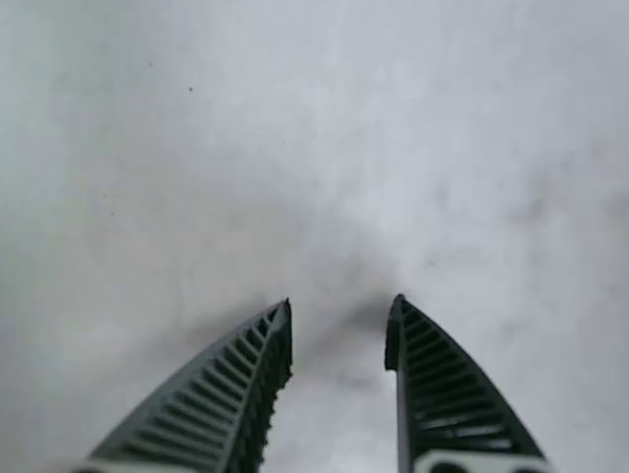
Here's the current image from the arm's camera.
Q: Check: the point at (229, 248) nearer than 21 cm to camera?
A: yes
Q: Estimate how far the point at (268, 259) lies from the point at (563, 462) in the physical scene.
A: 9.6 cm
Q: Please report the distance between the lens and the point at (34, 69).
A: 13.8 cm
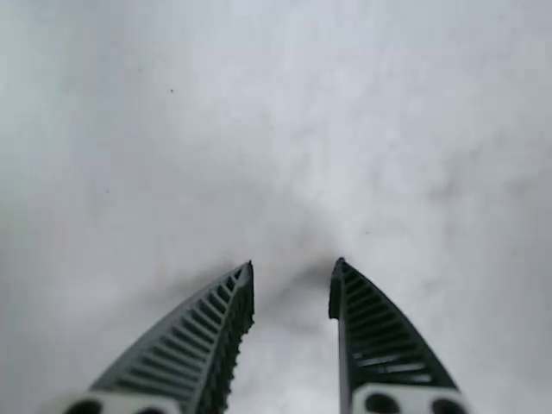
Q: Check: the point at (358, 83) nearer than 5 cm to camera?
A: no
Q: Estimate how far the point at (18, 159) lies from the point at (474, 348) in the physical scene.
A: 16.6 cm
Q: Please report the distance between the lens and the point at (18, 159).
A: 13.5 cm
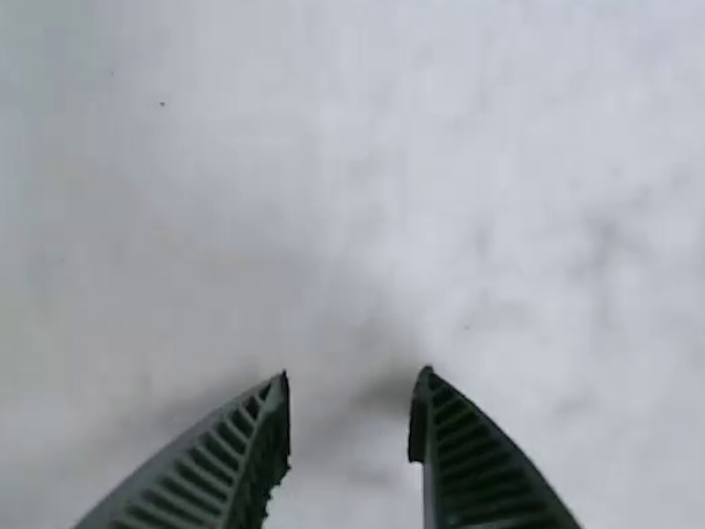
Q: Check: the point at (368, 98) nearer than 6 cm to camera?
A: no
Q: Estimate how far the point at (321, 314) lies from the point at (309, 449) in the physical scene.
A: 2.9 cm
Q: Please report the distance between the lens and the point at (679, 455).
A: 12.6 cm
